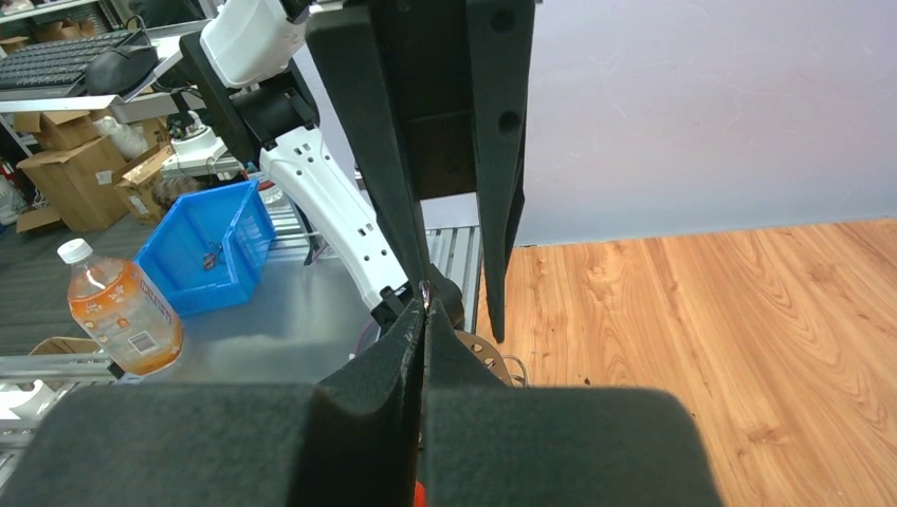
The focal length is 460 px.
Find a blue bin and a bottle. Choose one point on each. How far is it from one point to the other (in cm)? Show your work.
Blue bin: pixel (216, 222), depth ≈ 84.8 cm
Bottle: pixel (123, 312), depth ≈ 57.6 cm
Difference across the image ≈ 13.3 cm
Depth difference = 84.8 − 57.6 = 27.2 cm
Distance = √(difference across the image² + depth difference²) = √(13.3² + 27.2²) = 30.3 cm
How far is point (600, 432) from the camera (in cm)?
3.1
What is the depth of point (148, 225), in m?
2.90
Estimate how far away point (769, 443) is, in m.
0.41
